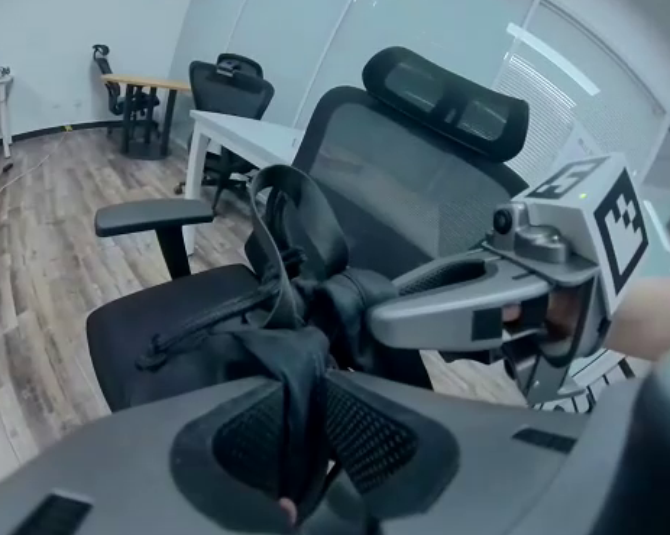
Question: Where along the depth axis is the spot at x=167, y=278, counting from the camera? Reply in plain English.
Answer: Its depth is about 90.4 cm.

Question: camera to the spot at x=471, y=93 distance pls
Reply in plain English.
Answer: It's 35.3 cm away.

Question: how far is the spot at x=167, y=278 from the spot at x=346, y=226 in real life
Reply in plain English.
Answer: I get 97.4 cm.

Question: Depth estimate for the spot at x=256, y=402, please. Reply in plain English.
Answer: Close to 7.5 cm.

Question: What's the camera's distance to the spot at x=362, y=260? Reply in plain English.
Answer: About 47.8 cm from the camera.

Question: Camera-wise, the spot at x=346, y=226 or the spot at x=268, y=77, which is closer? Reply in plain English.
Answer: The spot at x=346, y=226, I think.

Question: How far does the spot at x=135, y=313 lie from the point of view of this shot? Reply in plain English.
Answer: Estimated at 34.4 cm.

